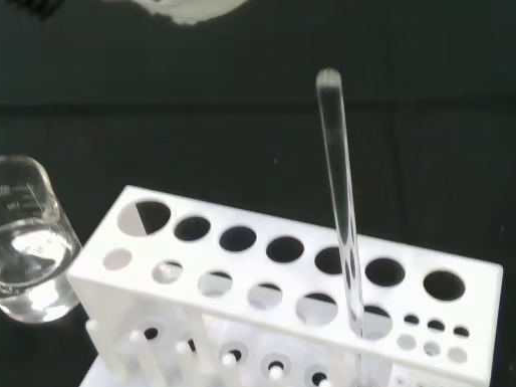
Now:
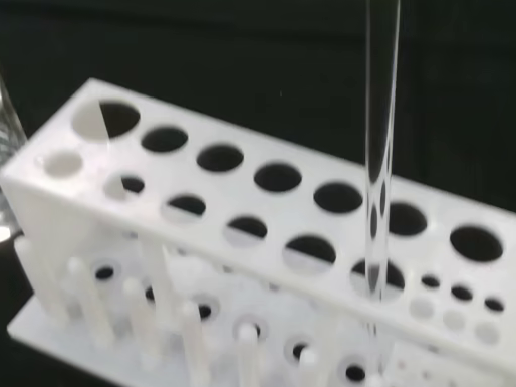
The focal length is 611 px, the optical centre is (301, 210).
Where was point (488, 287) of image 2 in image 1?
[455, 319]
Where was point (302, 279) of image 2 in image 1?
[314, 330]
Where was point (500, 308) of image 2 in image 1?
[466, 334]
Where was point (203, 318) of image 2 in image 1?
[237, 362]
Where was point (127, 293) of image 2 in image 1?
[179, 352]
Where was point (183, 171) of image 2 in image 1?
[210, 253]
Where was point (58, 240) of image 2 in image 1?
[114, 314]
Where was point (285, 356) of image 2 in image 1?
[306, 384]
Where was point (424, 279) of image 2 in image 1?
[406, 318]
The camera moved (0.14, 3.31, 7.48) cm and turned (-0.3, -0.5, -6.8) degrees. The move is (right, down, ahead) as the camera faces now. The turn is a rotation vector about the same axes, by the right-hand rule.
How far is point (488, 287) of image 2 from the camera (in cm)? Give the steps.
Match in image 1: (455, 319)
Lens distortion: small
Corrected for the turn = (455, 319) rotated by (0.3, 0.5, 6.8) degrees = (447, 334)
Disparity in y = 334 - 287 = 47 px
Pixels from centre = 334 - 210 = 124 px
Depth = (focal length * move down - pixels from centre * move ahead) / disparity = (611 * 3.31 - 124 * 7.48) / 47 = (2022.41 - 927.52) / 47 = 1094.89 / 47 = 23.3 cm
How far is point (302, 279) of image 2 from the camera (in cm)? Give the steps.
Match in image 1: (314, 330)
Lens distortion: small
Corrected for the turn = (314, 330) rotated by (0.3, 0.5, 6.8) degrees = (305, 328)
Disparity in y = 328 - 279 = 49 px
Pixels from centre = 328 - 210 = 118 px
Depth = (focal length * move down - pixels from centre * move ahead) / disparity = (611 * 3.31 - 118 * 7.48) / 49 = (2022.41 - 882.64) / 49 = 1139.77 / 49 = 23.3 cm
